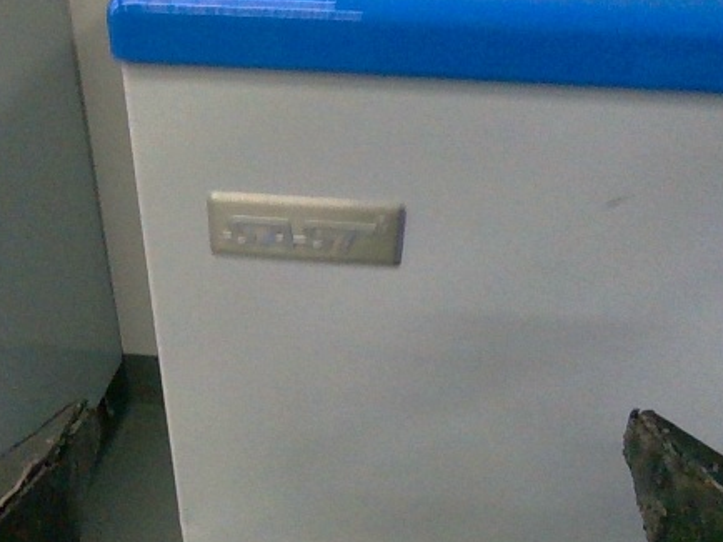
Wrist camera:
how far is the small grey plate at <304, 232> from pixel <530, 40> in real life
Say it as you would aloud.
ten centimetres
